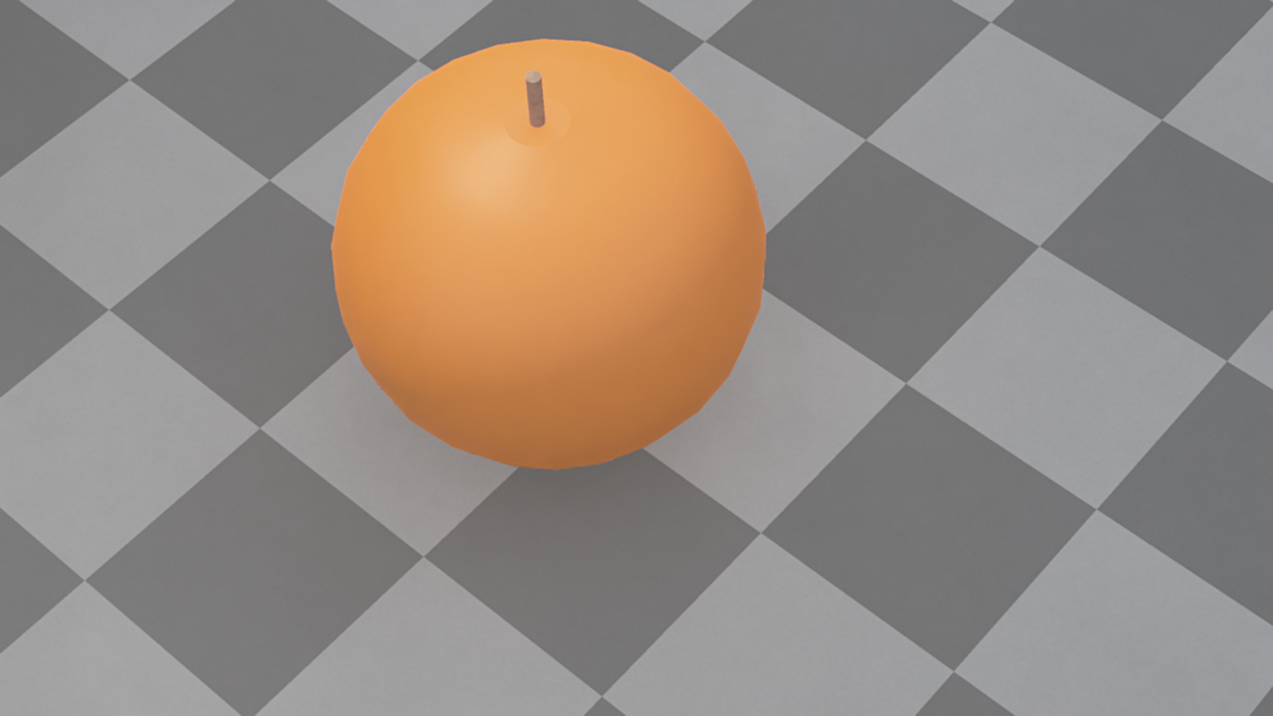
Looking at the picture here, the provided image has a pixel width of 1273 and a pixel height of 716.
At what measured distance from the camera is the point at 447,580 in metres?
0.38

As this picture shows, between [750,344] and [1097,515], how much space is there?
0.223 feet

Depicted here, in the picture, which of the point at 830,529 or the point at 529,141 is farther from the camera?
the point at 830,529

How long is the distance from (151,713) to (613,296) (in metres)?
0.10

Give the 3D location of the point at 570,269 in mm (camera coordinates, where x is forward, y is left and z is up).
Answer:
(338, 10, 13)

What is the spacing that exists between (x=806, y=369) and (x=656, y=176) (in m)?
0.07

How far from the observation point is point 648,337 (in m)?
0.34

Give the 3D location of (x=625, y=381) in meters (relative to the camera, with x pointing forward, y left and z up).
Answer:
(0.347, 0.002, -0.004)

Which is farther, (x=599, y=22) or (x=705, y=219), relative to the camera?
(x=599, y=22)

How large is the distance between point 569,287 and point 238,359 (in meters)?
0.09

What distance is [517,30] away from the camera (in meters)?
0.45

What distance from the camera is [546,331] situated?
1.113ft

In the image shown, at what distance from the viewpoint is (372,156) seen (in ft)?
1.17

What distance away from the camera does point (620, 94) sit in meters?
0.35

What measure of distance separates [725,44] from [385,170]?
11.4cm

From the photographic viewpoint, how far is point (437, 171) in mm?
344

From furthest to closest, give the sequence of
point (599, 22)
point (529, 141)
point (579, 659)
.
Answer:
point (599, 22), point (579, 659), point (529, 141)

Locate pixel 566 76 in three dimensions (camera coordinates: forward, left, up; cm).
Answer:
(35.3, 1.1, 4.4)

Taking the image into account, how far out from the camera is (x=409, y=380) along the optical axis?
1.157 ft

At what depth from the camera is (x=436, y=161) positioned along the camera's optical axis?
0.34 meters

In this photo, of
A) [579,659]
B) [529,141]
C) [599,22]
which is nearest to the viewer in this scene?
[529,141]

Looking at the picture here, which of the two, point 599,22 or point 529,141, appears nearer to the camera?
point 529,141

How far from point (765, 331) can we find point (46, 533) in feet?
0.43
